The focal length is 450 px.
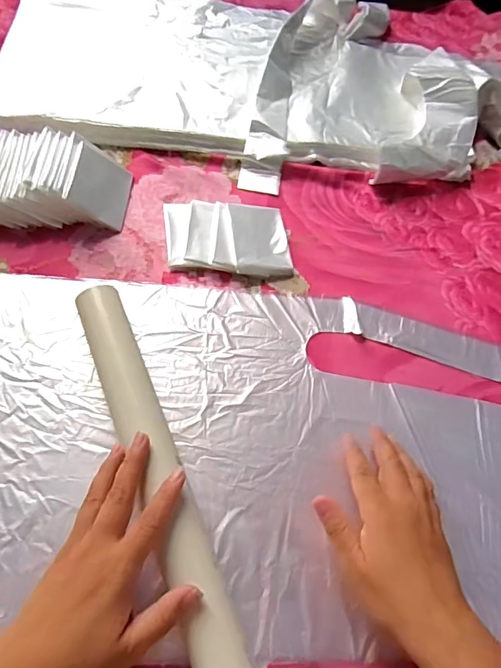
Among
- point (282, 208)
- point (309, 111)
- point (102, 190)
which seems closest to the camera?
point (102, 190)

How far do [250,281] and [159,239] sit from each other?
0.11m

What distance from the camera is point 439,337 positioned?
460 mm

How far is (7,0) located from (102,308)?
21.56 inches

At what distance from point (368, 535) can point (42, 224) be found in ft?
1.40

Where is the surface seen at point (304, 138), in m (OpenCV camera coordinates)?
(0.066, -0.240, 0.554)

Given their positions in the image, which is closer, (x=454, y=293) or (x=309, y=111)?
(x=454, y=293)

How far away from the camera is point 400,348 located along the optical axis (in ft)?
1.48

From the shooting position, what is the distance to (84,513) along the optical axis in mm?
319

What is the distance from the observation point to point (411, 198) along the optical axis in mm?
546

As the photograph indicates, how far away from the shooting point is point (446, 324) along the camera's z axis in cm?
46.9

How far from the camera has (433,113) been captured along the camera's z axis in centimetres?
57.2

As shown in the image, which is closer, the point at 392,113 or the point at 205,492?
the point at 205,492

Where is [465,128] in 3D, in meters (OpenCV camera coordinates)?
(0.269, -0.258, 0.566)

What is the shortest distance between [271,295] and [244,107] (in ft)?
0.85

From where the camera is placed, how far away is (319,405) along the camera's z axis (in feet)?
1.35

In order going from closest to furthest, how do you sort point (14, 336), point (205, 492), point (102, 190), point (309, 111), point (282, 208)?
point (205, 492), point (14, 336), point (102, 190), point (282, 208), point (309, 111)

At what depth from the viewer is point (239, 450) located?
38.7 cm

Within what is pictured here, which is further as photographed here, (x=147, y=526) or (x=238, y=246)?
(x=238, y=246)

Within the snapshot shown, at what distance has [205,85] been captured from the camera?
576mm

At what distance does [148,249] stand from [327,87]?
0.35m

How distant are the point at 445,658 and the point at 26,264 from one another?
0.47 m

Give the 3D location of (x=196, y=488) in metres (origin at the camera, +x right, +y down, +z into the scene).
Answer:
(-0.044, 0.126, 0.368)
